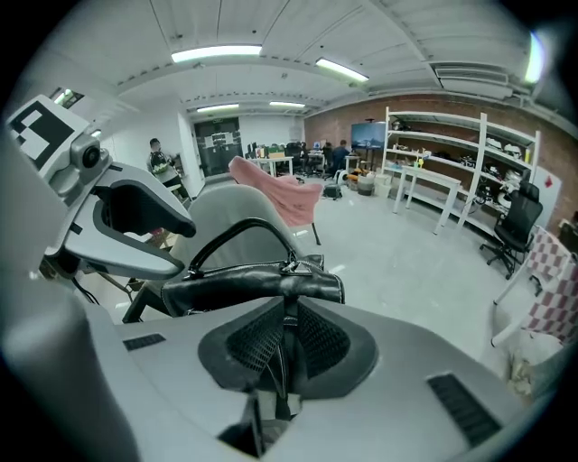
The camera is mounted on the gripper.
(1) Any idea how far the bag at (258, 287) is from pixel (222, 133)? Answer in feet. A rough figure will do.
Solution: Roughly 19 ft.
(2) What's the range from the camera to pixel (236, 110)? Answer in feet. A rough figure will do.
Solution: The camera is 12 ft from pixel (236, 110).
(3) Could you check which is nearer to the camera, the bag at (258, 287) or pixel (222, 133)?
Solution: The bag at (258, 287), it seems.
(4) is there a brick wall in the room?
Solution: yes, there's a brick wall behind the white shelves.
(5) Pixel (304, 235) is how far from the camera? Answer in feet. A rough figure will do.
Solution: Depth: 5 ft.
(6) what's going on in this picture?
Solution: a gripper is at the handle of a black leather-looking bag by a grey chair, in a big workshop-like room with white shelves, desks and a couple of people in the background.
